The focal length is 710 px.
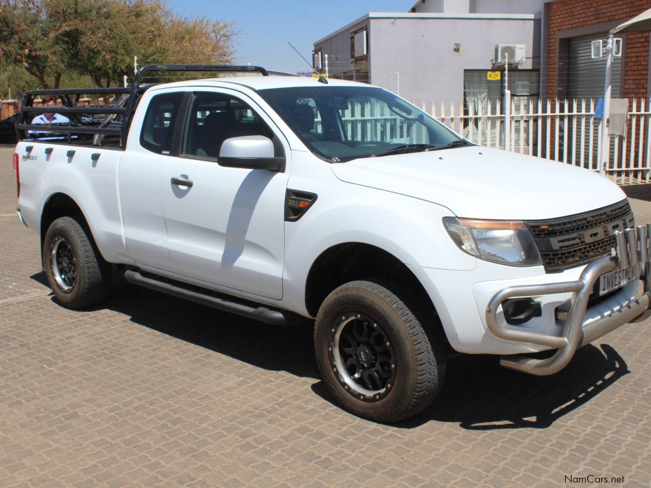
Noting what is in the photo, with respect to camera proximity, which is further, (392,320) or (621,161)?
(621,161)

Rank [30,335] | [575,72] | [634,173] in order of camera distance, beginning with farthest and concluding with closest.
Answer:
[575,72]
[634,173]
[30,335]

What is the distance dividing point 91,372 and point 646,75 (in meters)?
13.1

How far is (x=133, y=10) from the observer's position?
1220 inches

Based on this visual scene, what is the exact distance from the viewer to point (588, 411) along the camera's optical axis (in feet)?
13.7

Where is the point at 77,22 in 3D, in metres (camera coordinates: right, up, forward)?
(-9.92, 8.86, 28.28)

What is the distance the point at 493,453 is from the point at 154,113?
11.7 feet

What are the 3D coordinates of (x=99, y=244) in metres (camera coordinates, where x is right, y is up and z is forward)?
(-1.89, 0.00, 5.92)

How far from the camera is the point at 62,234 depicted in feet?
20.4

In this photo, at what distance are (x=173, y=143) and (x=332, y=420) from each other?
240 cm

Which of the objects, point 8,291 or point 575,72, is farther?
point 575,72

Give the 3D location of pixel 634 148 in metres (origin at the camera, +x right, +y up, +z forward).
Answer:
(6.01, 1.85, 13.77)

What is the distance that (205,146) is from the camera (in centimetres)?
513

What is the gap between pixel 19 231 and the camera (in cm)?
1059

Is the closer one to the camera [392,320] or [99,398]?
[392,320]

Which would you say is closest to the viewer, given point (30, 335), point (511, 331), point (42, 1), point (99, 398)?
point (511, 331)

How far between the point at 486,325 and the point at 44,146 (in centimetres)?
464

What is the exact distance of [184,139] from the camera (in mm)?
5207

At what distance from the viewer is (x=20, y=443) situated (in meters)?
3.92

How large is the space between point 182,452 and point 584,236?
8.08 ft

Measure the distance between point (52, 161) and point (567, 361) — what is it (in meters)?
4.76

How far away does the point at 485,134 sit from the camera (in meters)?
13.9

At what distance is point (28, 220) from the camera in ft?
22.2
